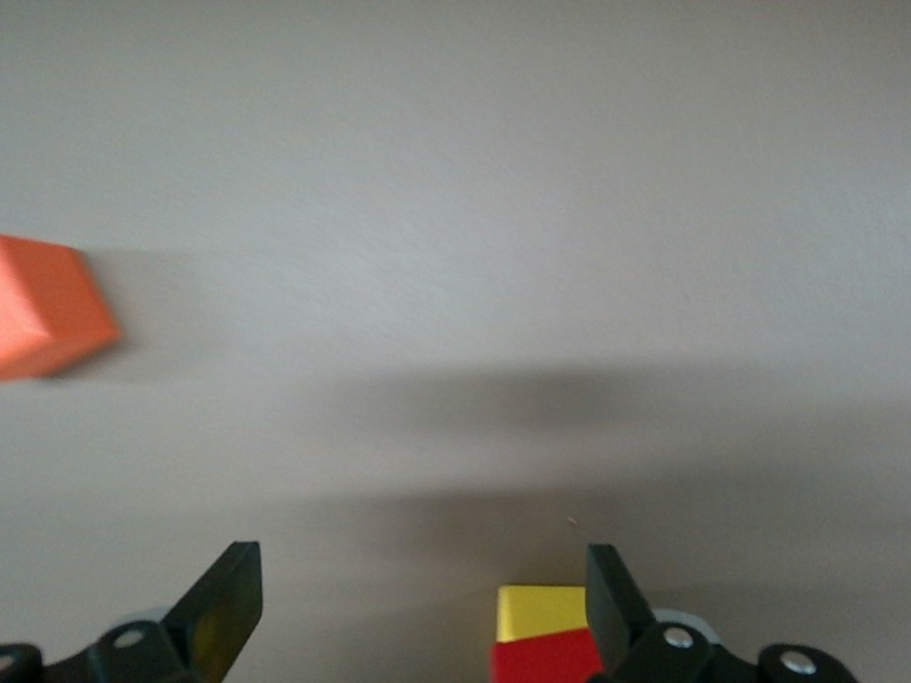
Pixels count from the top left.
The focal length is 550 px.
The axial distance from the jaws to the red block at (548, 662) is 4.4 cm.
The yellow block at (541, 605) sits 12.5 cm from the gripper's fingertips.
Before approaching the red block at (548, 662), the arm must first move 4.5 cm right and 6.5 cm down.
